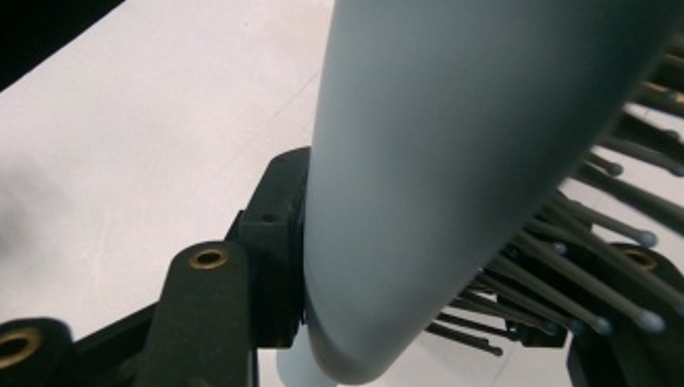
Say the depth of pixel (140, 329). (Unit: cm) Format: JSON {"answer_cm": 7.1}
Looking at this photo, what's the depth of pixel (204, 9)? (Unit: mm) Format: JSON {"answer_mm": 473}
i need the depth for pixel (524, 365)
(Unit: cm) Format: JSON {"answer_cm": 24.7}
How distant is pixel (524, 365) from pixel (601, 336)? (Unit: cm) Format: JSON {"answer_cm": 20.5}
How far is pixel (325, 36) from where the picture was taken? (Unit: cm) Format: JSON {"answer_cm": 41.6}
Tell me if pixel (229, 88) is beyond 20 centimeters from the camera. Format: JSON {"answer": true}
